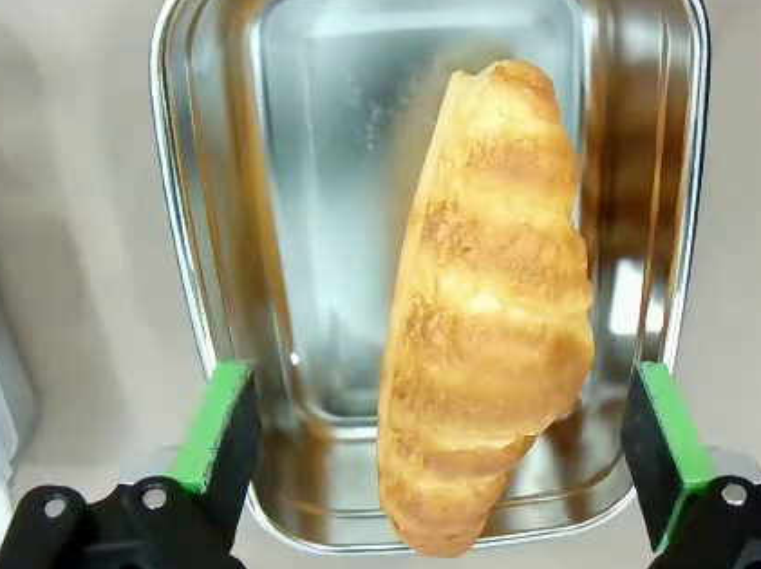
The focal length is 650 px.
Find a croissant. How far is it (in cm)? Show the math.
Pixel: (487, 362)
Endpoints: (394, 296), (587, 325)
Span in pixels = √((587 − 394)² + (325 − 296)²) = 195 px
Physical span ≈ 4.8 cm
Distance from the camera = focal length × physical span ÷ span in pixels = 650 × 4.8 ÷ 195 = 16.0 cm
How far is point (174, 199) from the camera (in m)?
0.143
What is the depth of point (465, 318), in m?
0.148
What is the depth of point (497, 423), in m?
0.152
